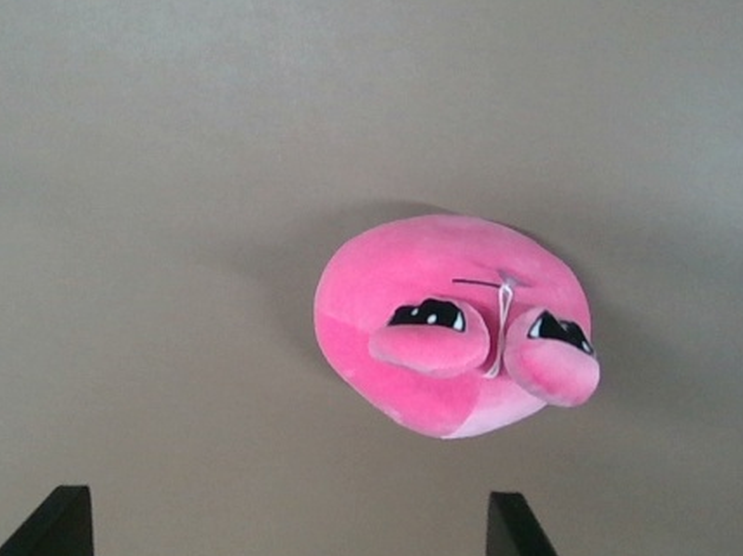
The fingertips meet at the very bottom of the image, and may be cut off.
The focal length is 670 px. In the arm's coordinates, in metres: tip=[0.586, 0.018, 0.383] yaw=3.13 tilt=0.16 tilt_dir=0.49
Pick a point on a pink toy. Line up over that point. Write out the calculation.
Pink toy: pixel (452, 319)
Going straight down, the gripper lands at: (371, 316)
Gap right in the image ≈ 0.047 m
Gap up in the image ≈ 0.009 m
Image right, in the arm's axes = (cos(yaw), sin(yaw)) = (cos(3.13), sin(3.13)) = (-1.000, 0.012)
Image up, in the arm's axes = (-sin(yaw), cos(yaw)) = (-0.012, -1.000)
Move = gap right × image right + gap up × image up = 0.047 × (-1.000, 0.012) + 0.009 × (-0.012, -1.000) = (-0.047, -0.008) m
New position = tip + move = (0.586, 0.018) + (-0.047, -0.008) = (0.539, 0.010) m
Length of the move = √((-0.047)² + (-0.008)²) = 0.048 m
Lined up to begin with (within 0.02 m)? 0.048 ≥ 0.02, so no
